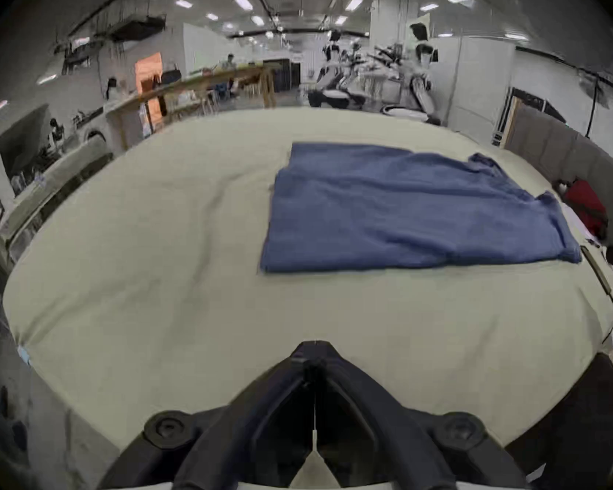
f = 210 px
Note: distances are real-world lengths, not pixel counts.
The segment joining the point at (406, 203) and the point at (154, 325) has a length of 29.8 centimeters.
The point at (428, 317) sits 13.4 centimeters from the camera.
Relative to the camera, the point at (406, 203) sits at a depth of 24.5 centimeters.
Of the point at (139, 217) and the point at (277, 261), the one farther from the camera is the point at (139, 217).
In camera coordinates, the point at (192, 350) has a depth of 11.7 centimeters.
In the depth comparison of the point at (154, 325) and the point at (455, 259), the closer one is the point at (154, 325).
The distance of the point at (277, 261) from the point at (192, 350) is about 9.6 centimeters.
